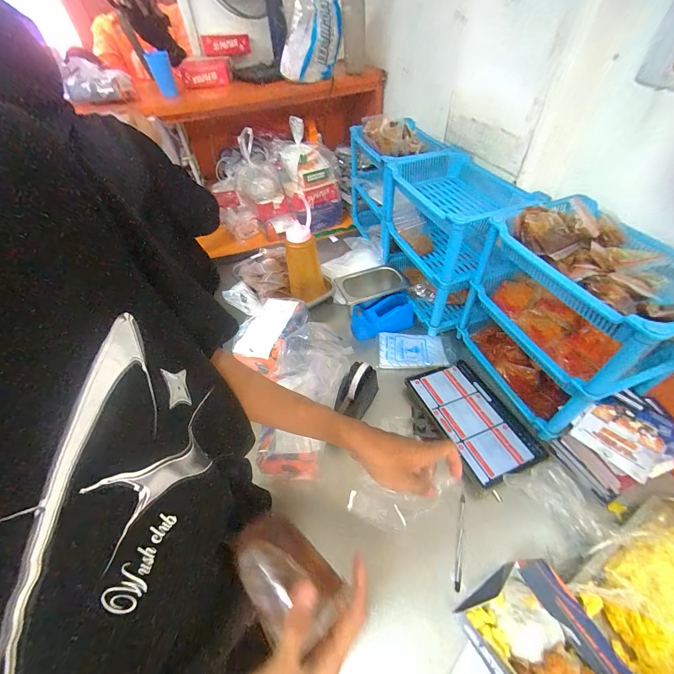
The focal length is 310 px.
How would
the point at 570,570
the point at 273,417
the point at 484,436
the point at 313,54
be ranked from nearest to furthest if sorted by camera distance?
the point at 273,417 → the point at 570,570 → the point at 484,436 → the point at 313,54

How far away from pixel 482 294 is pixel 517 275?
0.274 feet

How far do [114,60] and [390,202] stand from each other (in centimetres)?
145.7

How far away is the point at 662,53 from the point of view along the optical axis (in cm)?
41.9

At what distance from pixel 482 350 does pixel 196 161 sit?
1.307 meters

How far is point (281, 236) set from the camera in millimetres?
1044

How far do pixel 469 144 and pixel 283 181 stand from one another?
1.889 feet

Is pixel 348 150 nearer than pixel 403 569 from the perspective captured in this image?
No

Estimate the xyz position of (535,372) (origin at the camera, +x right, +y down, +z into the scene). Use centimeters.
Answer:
(41.6, 7.4, 64.3)

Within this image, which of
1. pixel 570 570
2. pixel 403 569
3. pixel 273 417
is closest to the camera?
pixel 273 417

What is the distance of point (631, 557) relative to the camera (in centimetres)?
42.6

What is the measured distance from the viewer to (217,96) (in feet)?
3.591

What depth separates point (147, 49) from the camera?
102.8 centimetres

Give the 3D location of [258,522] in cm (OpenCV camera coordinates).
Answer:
(-7.9, 18.5, 30.5)

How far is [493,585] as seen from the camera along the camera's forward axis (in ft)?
1.423

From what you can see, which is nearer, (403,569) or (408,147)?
(403,569)

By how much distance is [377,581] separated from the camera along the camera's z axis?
0.504 m

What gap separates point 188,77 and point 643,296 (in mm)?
1427

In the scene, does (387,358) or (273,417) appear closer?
(273,417)

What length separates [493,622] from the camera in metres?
0.395

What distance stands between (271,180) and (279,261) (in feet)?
0.972

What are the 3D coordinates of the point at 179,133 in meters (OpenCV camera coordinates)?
(-0.616, -0.793, 1.195)

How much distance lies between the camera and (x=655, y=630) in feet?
1.253
